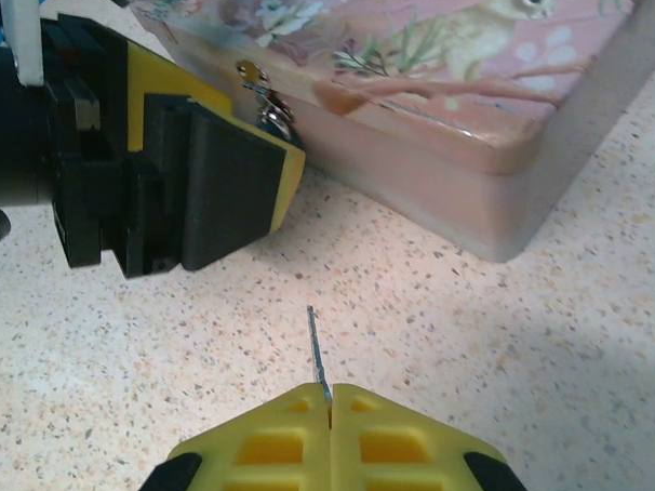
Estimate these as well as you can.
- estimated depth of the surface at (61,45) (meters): 0.151
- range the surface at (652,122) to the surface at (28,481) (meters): 0.357
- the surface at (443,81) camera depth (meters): 0.136
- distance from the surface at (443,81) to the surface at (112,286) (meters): 0.226
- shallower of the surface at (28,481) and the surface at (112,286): surface at (28,481)
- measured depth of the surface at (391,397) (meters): 0.178
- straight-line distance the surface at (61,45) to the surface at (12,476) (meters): 0.219
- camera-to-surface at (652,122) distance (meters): 0.198
